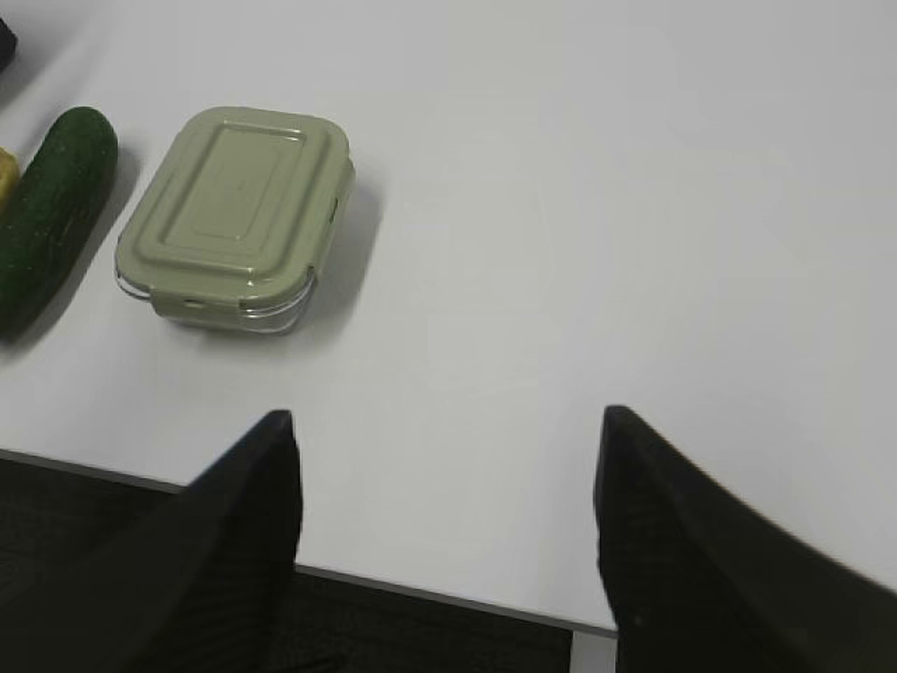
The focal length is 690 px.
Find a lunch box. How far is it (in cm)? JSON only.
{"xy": [236, 213], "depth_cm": 37.1}
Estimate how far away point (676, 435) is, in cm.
36.4
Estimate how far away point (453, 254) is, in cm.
42.9
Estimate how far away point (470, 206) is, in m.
0.45
